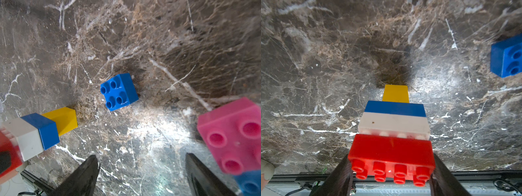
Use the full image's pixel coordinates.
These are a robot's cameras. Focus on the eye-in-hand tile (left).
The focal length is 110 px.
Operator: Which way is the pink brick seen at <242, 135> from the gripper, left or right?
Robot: Right.
